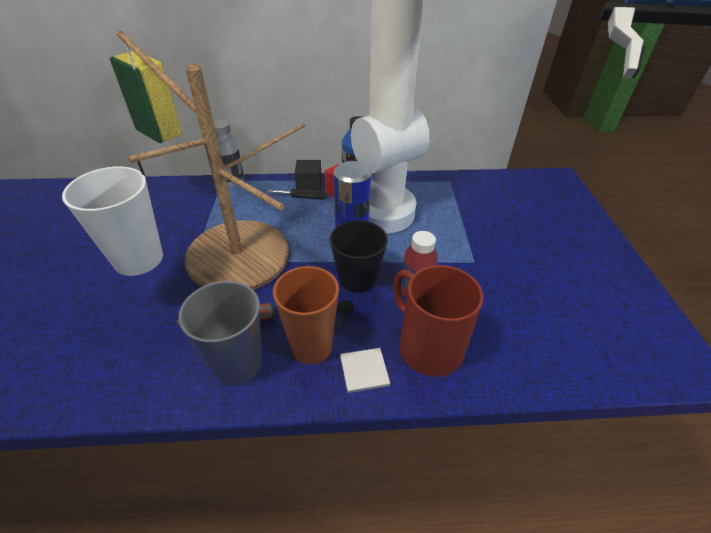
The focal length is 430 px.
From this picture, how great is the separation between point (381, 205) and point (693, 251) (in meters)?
1.70

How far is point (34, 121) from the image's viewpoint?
40.88 inches

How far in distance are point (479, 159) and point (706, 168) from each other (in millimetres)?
1788

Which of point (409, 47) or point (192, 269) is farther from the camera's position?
point (192, 269)

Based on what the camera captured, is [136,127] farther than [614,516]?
No

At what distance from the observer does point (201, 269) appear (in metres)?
0.63

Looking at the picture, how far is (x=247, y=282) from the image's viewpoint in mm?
612

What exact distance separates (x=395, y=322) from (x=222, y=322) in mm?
223

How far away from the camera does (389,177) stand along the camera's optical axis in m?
0.66

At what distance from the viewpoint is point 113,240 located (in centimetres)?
47.2

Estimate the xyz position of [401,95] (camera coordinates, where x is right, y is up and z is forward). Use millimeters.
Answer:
(61, 227, 574)

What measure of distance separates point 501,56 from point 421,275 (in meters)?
0.75

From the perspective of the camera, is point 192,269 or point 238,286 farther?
point 192,269

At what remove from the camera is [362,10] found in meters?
0.92

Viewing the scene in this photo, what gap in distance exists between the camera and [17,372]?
52.0 cm

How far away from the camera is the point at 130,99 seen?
623 mm

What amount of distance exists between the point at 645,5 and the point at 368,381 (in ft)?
1.41

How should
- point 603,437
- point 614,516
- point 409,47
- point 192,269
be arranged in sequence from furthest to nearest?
point 603,437, point 614,516, point 192,269, point 409,47

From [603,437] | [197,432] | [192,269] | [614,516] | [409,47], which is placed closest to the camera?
[197,432]

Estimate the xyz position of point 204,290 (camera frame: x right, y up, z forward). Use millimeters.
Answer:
(-168, -26, 482)

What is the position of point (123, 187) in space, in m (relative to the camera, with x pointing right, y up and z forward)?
(-0.273, 0.092, 0.508)

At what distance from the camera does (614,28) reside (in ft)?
1.06

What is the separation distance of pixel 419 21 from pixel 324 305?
0.37 m
